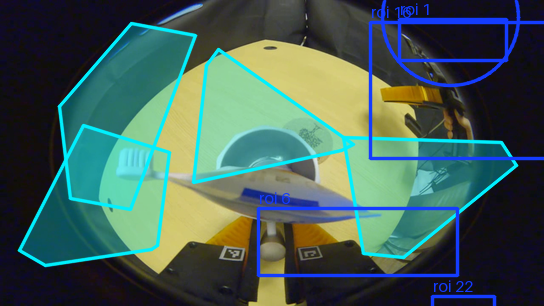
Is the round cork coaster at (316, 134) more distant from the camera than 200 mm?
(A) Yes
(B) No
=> A
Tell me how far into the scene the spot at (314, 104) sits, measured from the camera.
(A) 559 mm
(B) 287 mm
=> B
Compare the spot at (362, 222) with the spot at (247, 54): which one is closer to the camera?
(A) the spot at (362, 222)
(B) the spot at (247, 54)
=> A
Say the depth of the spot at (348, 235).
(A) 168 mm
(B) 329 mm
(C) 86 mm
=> A
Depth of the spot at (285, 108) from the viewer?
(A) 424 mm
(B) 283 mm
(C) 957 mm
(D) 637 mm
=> B
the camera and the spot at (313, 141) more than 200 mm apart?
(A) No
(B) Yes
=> B
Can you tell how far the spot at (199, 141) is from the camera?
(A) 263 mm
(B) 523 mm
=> A
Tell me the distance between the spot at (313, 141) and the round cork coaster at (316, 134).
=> 19 mm
